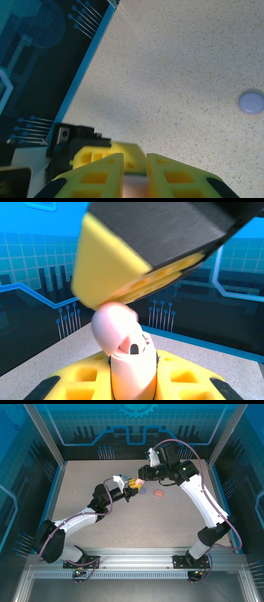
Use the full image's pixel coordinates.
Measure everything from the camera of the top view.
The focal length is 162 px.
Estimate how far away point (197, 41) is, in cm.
46.9
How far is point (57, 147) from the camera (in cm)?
15.4
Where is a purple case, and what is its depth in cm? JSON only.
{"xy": [251, 102], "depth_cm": 34.3}
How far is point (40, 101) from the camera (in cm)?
67.9
